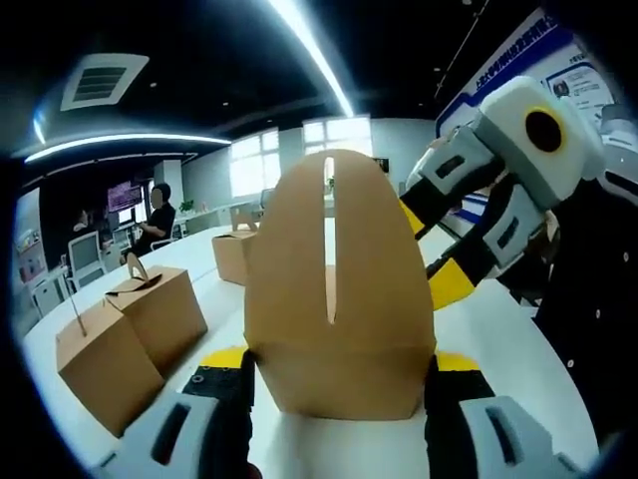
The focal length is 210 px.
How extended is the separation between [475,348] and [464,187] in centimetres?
15.4

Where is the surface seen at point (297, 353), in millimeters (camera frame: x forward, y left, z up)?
(91, 18, -46)

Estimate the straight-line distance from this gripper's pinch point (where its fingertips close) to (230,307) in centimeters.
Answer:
20.7

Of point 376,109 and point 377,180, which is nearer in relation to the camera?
point 377,180

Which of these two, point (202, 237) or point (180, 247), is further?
point (202, 237)

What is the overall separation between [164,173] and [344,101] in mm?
4638

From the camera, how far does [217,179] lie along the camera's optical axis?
4.77 meters

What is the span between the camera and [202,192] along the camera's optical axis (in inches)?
192.58

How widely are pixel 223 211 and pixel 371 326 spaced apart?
4294 mm

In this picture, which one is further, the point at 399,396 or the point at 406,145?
the point at 406,145

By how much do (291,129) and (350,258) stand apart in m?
5.37

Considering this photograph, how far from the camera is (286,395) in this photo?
0.11 metres

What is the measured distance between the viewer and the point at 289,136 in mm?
4419

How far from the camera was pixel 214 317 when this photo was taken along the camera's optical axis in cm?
24.5

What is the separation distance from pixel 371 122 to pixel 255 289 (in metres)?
5.02

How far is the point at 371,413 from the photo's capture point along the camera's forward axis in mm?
108

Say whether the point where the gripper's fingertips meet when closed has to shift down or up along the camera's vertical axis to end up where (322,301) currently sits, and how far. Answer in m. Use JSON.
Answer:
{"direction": "up", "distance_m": 0.032}

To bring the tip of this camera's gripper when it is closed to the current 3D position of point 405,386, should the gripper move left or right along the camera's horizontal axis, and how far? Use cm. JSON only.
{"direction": "right", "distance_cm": 4.0}

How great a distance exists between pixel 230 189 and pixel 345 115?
3.40 m

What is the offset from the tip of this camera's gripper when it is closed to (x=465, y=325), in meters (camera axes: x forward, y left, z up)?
(0.071, -0.149, -0.028)

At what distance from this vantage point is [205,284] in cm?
34.7

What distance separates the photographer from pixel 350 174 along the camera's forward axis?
0.273ft

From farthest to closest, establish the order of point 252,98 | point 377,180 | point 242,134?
point 242,134 → point 252,98 → point 377,180

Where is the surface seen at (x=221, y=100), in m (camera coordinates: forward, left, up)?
(2.470, 1.936, 2.669)

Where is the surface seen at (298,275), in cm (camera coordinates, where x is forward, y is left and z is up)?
(8.5, 1.5, -0.8)

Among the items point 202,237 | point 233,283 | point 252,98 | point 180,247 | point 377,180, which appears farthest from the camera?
point 252,98

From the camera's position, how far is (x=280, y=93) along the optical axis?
2787 mm
